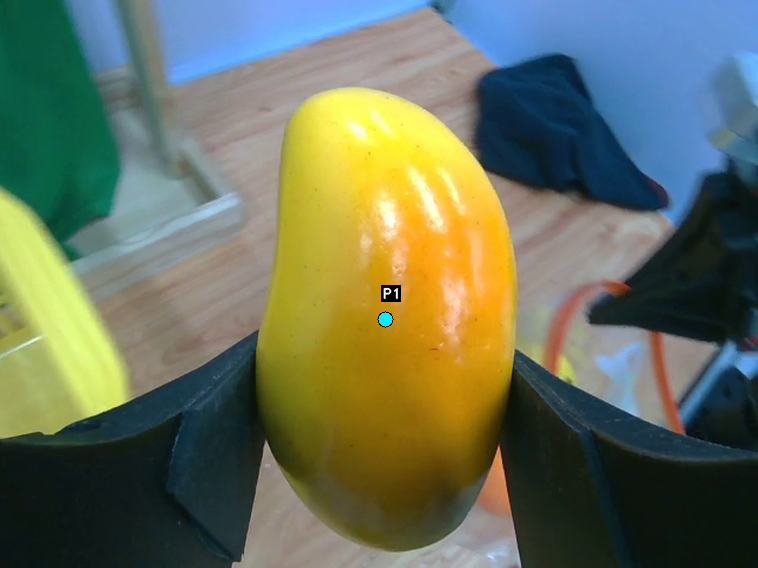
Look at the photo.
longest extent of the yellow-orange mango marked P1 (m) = 0.11
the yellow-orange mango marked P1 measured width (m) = 0.06
